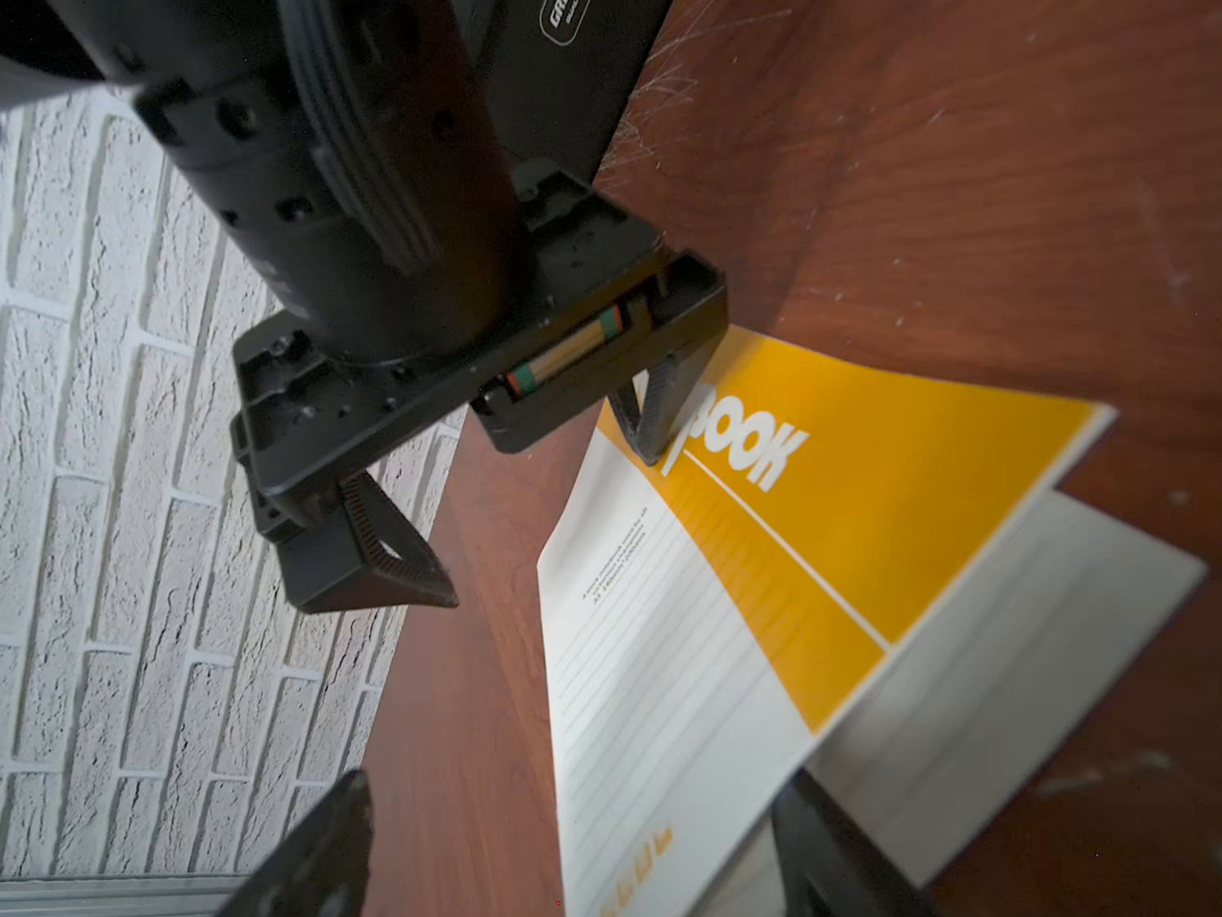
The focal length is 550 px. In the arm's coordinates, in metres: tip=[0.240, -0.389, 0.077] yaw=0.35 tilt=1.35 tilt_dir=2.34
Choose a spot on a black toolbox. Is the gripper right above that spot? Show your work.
Black toolbox: at (571, 48)
Going straight down, the gripper lands at: (832, 806)
Offset right in the picture ≈ -0.008 m
Offset up in the picture ≈ 0.338 m
Picture right, in the arm's axes = (cos(yaw), sin(yaw)) = (cos(0.35), sin(0.35)) = (0.939, 0.343)
Picture up, in the arm's axes = (-sin(yaw), cos(yaw)) = (-0.343, 0.939)
Move = offset right × picture right + offset up × picture up = -0.008 × (0.939, 0.343) + 0.338 × (-0.343, 0.939) = (-0.123, 0.315) m
Target = tip + move = (0.240, -0.389) + (-0.123, 0.315) = (0.117, -0.074) m
Distance to move = √((-0.123)² + 0.315²) = 0.338 m
Lined up (within 0.02 m)? 0.338 ≥ 0.02, so no
